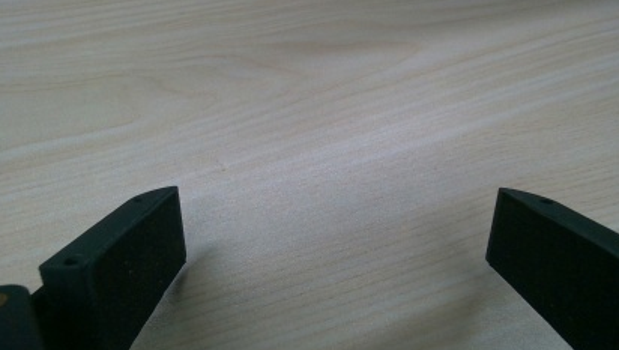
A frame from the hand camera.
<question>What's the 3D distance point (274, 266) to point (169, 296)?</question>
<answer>around 36mm</answer>
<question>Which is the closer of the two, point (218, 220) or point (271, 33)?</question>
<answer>point (218, 220)</answer>
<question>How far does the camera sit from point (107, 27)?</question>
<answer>around 179mm</answer>
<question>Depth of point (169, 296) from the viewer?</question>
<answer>around 108mm</answer>
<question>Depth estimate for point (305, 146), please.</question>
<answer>around 141mm</answer>
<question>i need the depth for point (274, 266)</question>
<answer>around 114mm</answer>
